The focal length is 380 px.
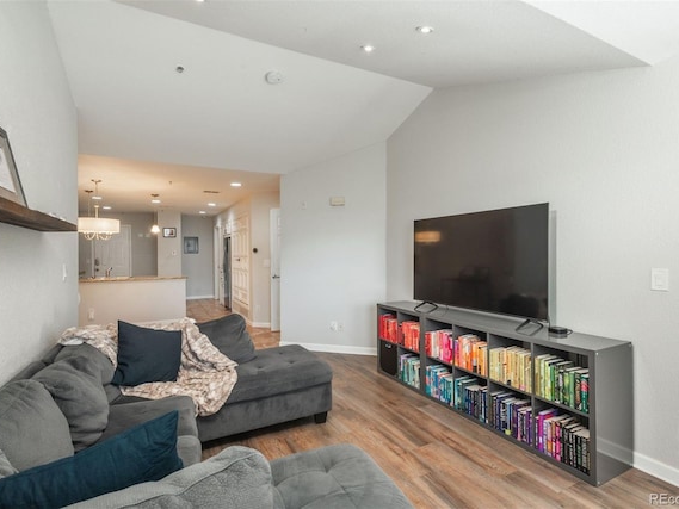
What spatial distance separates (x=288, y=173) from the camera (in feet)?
17.2

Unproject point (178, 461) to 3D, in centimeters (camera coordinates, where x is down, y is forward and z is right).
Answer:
(62, 115, -48)

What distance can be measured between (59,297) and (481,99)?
371cm

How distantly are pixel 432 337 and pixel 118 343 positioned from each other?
2.45 meters

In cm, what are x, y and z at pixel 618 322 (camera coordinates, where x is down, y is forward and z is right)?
(43, 240, 177)

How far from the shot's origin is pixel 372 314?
15.9ft

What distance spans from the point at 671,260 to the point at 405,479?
1.97 meters

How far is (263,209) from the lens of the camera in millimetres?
6700

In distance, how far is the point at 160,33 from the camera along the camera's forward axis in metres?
2.82

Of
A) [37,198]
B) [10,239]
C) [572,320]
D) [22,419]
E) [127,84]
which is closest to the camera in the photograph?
[22,419]

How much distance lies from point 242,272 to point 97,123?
421 centimetres

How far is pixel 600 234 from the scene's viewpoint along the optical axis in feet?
8.18

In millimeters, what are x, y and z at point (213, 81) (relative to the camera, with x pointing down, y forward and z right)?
(-1498, 3335, -1092)

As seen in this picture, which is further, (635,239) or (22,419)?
(635,239)

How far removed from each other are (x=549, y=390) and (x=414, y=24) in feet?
7.89

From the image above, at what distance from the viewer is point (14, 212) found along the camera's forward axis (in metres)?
1.35

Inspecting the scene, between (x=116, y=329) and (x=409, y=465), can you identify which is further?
(x=116, y=329)

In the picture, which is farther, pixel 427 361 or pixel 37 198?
pixel 427 361

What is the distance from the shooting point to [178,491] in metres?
0.85

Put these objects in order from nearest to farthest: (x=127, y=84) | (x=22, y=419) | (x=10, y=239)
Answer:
(x=22, y=419) < (x=10, y=239) < (x=127, y=84)

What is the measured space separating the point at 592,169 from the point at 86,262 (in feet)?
36.0

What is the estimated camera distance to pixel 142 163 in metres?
4.70

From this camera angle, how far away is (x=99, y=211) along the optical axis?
387 inches
